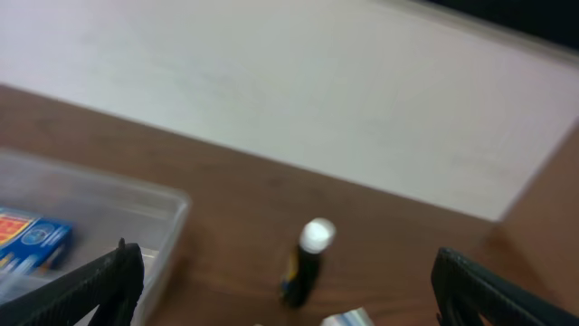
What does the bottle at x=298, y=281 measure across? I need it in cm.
About 3.6 cm.
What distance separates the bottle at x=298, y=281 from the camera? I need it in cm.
About 33.9 cm.
